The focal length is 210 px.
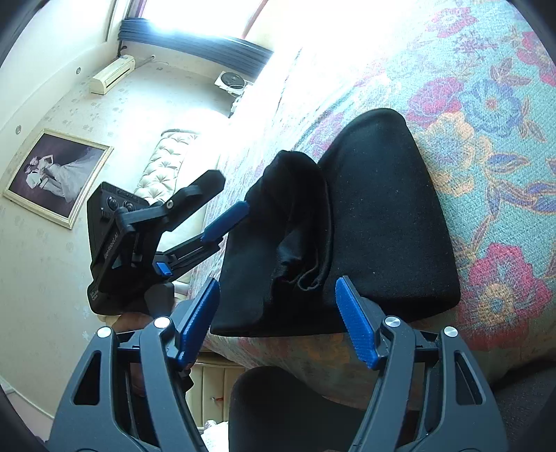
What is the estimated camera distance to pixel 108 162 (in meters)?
1.397

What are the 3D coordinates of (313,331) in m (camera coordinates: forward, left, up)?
(0.178, -0.031, -0.096)

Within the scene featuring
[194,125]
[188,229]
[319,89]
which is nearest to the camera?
[319,89]

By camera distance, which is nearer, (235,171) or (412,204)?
(412,204)

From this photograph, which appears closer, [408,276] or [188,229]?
[408,276]

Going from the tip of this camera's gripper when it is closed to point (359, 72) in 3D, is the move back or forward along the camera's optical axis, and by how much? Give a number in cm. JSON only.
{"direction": "forward", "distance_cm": 12.7}

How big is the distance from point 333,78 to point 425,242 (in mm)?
352

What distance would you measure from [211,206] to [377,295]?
1.143 m

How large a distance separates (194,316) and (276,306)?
108 millimetres

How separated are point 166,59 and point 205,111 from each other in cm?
175.6

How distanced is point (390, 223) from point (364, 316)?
7.8 centimetres

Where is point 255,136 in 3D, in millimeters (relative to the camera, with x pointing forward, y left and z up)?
(693, 83, 310)

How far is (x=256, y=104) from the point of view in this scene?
2.980 ft

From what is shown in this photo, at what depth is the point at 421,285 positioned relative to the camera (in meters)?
0.101

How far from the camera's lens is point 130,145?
1.556m

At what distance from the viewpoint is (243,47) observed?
6.733ft

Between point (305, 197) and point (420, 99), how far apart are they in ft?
0.541

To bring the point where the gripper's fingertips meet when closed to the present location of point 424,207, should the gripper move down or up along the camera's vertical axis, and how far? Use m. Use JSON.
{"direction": "up", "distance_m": 0.049}

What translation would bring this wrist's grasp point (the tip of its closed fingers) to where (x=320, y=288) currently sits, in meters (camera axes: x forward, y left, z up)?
(0.035, -0.032, -0.013)

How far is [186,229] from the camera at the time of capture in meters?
1.210

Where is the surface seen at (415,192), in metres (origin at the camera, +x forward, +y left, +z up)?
(0.125, -0.093, 0.023)

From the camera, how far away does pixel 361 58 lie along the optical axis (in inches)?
10.02

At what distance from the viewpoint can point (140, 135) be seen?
164.6cm

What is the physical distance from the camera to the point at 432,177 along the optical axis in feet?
0.464

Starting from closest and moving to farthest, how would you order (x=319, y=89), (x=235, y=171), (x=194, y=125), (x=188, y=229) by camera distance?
(x=319, y=89) < (x=235, y=171) < (x=188, y=229) < (x=194, y=125)

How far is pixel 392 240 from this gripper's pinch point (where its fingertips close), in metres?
0.079

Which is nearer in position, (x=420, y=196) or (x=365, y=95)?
(x=420, y=196)
